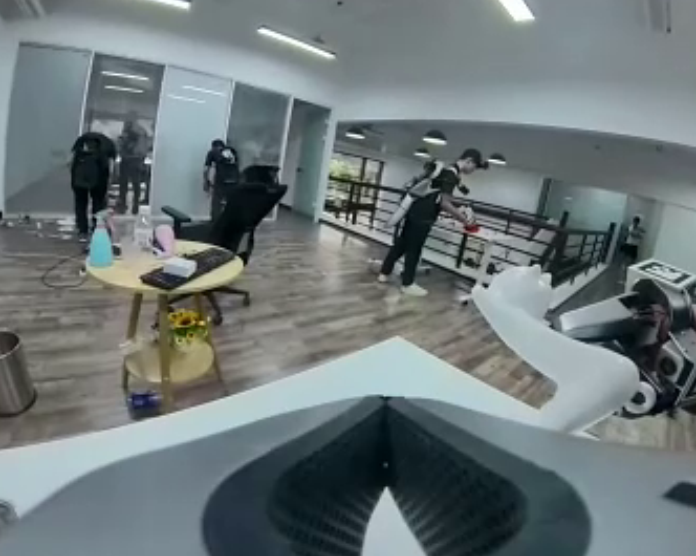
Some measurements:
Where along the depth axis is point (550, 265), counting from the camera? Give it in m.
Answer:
3.53
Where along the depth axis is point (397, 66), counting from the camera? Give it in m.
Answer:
4.32
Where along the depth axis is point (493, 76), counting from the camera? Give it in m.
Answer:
3.28
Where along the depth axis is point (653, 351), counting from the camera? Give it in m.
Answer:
0.22
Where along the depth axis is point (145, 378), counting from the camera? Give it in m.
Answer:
1.17
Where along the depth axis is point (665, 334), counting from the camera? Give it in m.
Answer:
0.21
